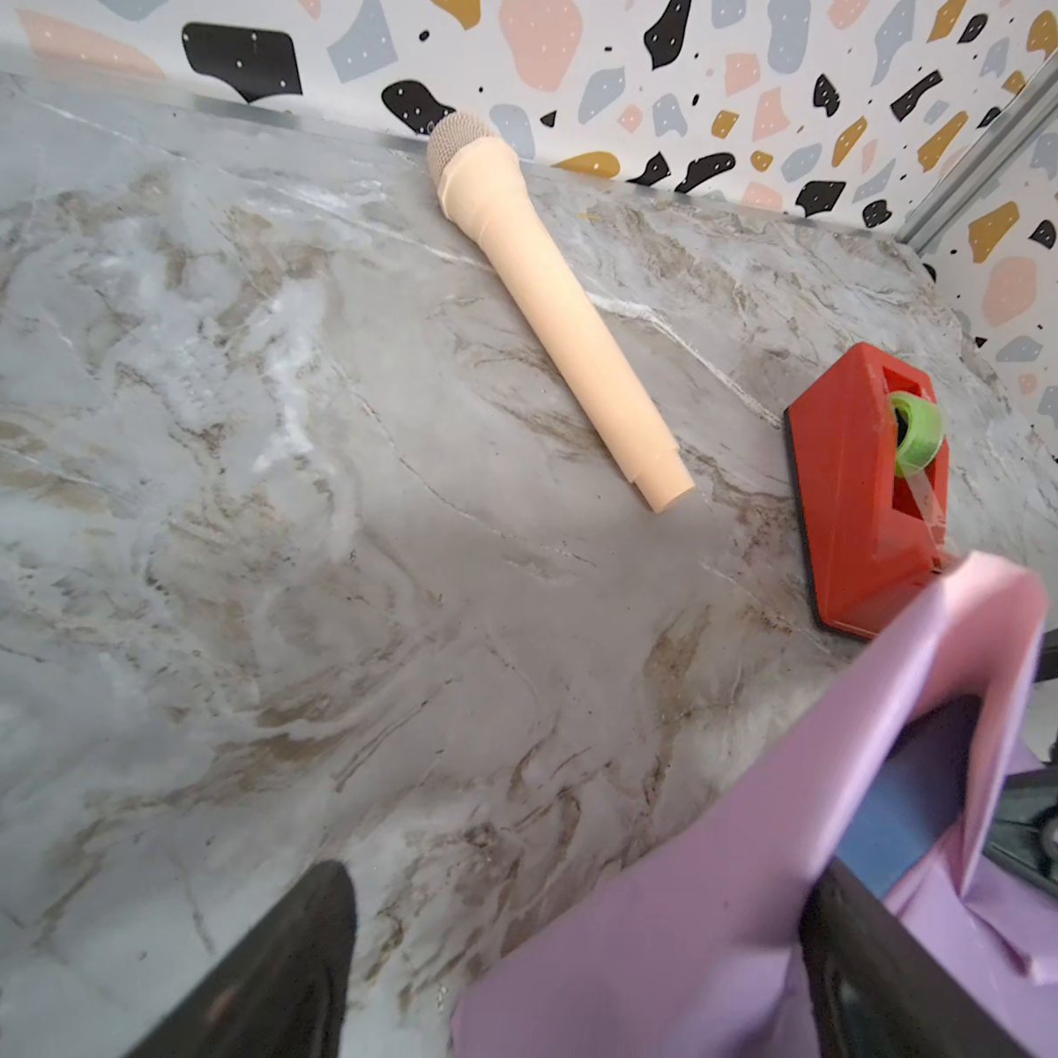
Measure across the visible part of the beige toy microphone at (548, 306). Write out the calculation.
Real size ≈ 23.0 cm
Edge pixels: (444, 119), (662, 509)
Apparent size = √((662 − 444)² + (509 − 119)²) = 447 px
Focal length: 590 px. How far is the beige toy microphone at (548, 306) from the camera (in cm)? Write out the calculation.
Distance = focal length × real size / apparent size = 590 × 23.0 / 447 = 30.4 cm
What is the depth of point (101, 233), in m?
0.25
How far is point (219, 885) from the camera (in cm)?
17.7
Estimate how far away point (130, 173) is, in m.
0.27
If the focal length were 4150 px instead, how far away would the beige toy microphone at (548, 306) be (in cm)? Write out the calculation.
Distance = focal length × real size / apparent size = 4150 × 23.0 / 447 = 213.5 cm
